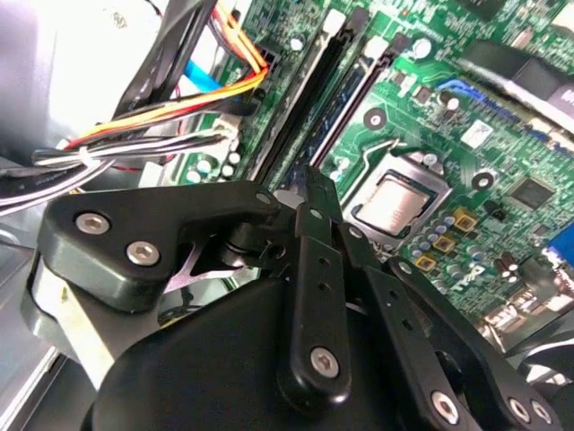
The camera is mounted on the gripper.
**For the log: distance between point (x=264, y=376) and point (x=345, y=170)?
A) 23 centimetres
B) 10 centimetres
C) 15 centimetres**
C

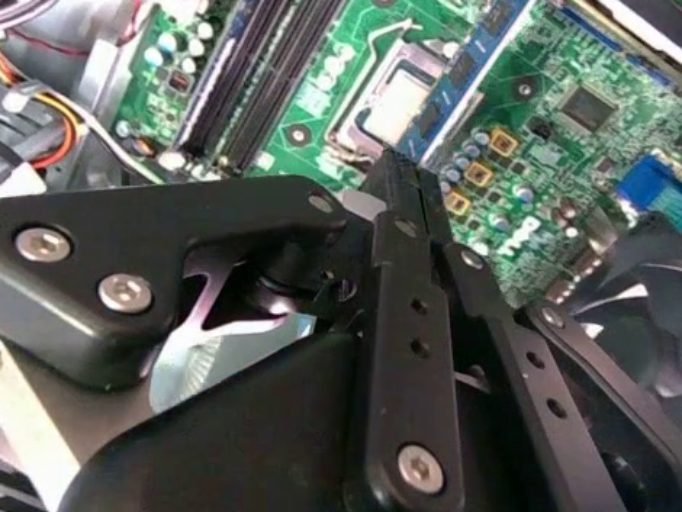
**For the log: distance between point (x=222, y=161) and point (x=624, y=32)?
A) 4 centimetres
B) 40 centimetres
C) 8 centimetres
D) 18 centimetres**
D

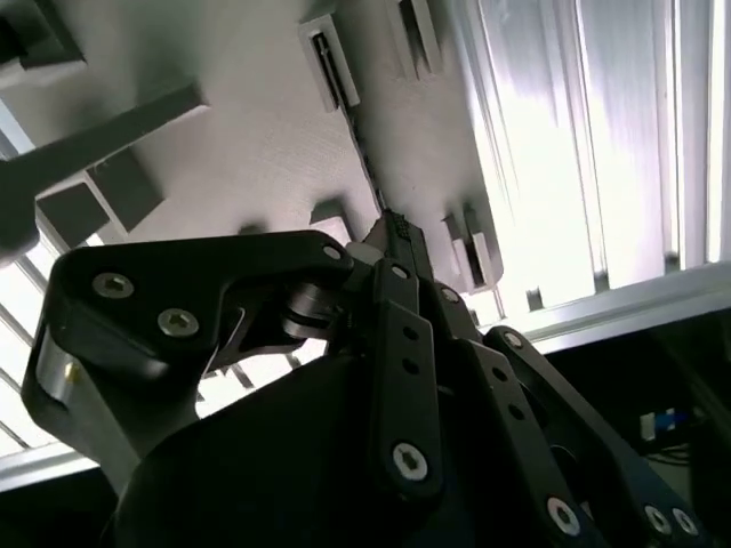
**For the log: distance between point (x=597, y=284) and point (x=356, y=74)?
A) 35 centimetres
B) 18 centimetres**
B

